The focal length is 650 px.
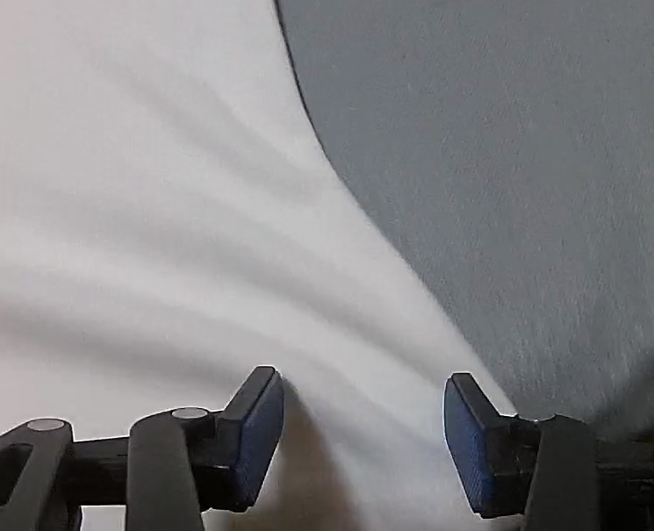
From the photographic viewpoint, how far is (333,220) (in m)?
0.182

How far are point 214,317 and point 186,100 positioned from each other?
7.8cm

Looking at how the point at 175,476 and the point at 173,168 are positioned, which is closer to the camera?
the point at 175,476

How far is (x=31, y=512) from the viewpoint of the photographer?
6.8cm

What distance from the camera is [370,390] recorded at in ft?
0.535

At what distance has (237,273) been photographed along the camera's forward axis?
180 mm

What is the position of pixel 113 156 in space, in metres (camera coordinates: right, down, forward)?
(-0.071, -0.035, 0.206)

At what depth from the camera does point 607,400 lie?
0.154 metres

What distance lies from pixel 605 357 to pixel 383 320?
0.059 metres

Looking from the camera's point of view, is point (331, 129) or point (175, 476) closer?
point (175, 476)

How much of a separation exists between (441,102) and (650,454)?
14.1cm

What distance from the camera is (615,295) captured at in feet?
0.536

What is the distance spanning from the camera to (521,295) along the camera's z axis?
6.59 inches

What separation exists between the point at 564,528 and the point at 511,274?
11.1cm

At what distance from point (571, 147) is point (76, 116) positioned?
16.7 centimetres

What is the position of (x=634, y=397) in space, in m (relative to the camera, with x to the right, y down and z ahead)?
(0.079, 0.035, 0.153)

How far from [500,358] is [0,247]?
0.528 ft

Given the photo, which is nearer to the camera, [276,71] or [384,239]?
[384,239]

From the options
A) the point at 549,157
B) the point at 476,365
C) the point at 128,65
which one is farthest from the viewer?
the point at 128,65

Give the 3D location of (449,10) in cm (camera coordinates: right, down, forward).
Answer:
(4.3, -9.1, 21.8)

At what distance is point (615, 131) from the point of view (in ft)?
0.608

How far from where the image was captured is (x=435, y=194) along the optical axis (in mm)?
184

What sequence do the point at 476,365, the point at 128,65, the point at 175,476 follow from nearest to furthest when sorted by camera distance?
1. the point at 175,476
2. the point at 476,365
3. the point at 128,65
